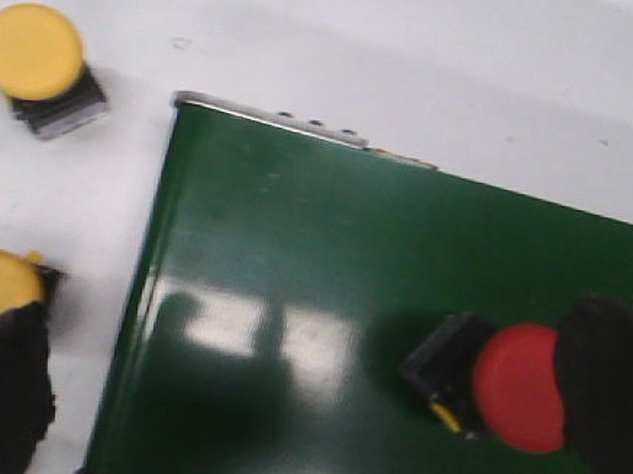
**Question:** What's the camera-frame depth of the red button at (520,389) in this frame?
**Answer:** 8.5 inches

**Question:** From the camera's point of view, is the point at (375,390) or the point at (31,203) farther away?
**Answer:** the point at (31,203)

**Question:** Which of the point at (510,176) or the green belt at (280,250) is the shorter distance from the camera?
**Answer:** the green belt at (280,250)

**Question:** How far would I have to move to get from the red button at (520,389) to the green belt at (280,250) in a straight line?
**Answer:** 4.2 inches

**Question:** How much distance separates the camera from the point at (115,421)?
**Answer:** 10.4 inches

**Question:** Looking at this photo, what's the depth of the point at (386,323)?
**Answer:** 11.3 inches

